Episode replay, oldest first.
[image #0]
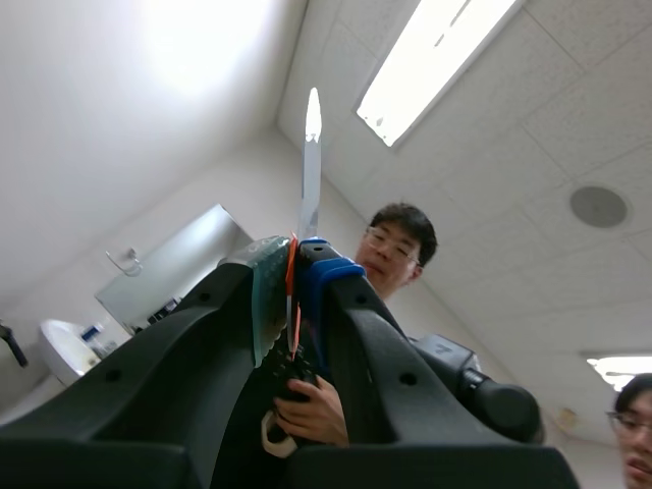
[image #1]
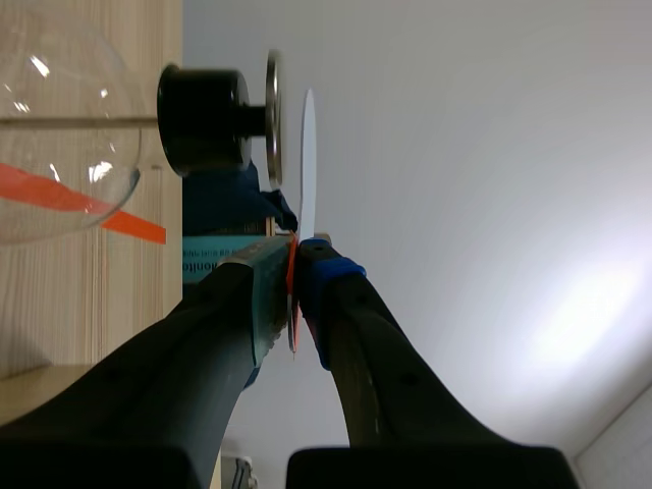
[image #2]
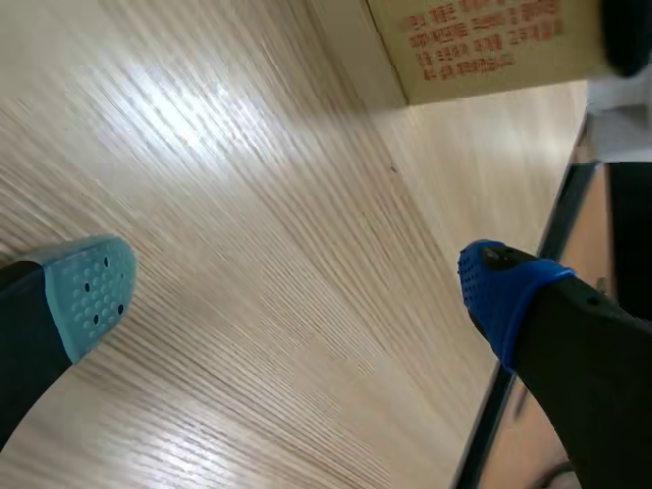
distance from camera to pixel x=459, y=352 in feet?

1.1 ft.

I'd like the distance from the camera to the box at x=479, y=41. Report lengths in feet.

0.6 ft.

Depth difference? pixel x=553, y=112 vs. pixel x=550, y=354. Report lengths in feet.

1.2 ft.

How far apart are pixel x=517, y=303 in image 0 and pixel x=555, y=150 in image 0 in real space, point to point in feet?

3.6 ft.

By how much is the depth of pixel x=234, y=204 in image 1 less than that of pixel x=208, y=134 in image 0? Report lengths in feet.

5.1 ft.

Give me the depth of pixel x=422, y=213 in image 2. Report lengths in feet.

0.9 ft.

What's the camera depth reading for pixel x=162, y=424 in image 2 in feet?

0.5 ft.

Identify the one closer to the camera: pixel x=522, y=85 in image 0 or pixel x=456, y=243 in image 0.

Pixel x=522, y=85 in image 0.

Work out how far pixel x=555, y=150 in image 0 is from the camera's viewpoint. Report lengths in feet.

4.7 ft.

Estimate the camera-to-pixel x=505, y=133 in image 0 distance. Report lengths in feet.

5.0 ft.

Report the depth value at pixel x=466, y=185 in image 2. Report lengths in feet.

1.0 ft.

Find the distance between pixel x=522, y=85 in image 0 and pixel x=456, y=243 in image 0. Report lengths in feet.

3.5 ft.

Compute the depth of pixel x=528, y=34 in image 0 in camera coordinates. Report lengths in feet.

4.0 ft.

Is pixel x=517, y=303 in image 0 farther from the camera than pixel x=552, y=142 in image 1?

Yes.

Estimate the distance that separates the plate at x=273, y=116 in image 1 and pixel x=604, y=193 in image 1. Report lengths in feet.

4.3 ft.

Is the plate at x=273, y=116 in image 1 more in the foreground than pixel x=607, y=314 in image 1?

Yes.

